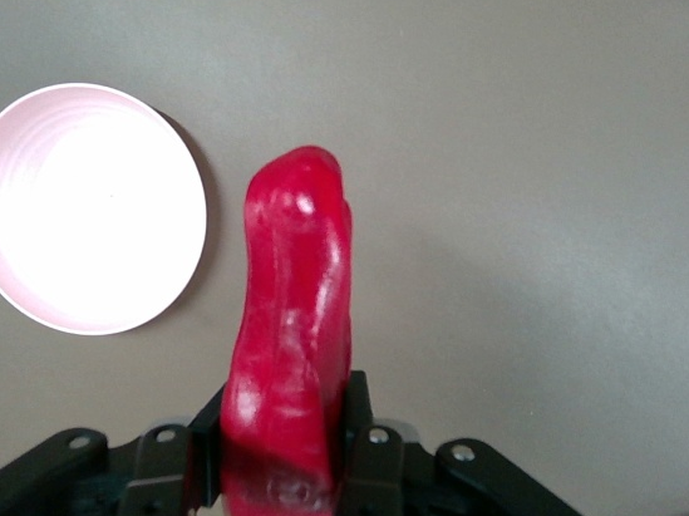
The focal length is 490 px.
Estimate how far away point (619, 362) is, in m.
0.388
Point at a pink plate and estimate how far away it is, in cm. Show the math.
Pixel: (85, 209)
Edge pixels: (84, 84), (84, 333)
Span in pixels = 333 - 84 = 249 px
True span ~ 19.6 cm
Distance = focal length * true span / span in pixels = 490 * 19.6 / 249 = 38.6 cm
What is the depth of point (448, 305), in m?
0.393
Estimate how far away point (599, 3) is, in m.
0.357
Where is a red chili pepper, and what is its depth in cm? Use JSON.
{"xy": [280, 409], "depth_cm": 11.5}
